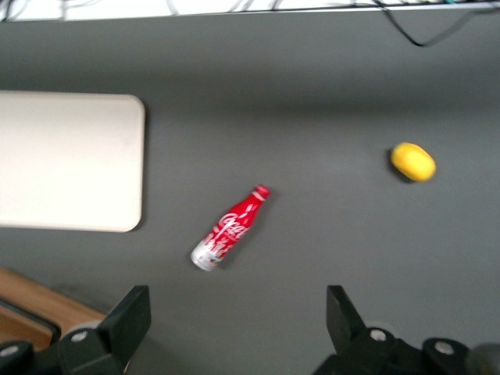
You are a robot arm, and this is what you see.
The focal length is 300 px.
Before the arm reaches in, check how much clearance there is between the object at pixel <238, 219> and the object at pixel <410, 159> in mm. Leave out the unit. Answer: 233
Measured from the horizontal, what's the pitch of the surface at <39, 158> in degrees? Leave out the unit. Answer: 1
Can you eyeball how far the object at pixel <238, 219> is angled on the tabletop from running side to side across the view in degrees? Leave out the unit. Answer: 48
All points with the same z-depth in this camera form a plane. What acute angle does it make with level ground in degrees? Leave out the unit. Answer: 3
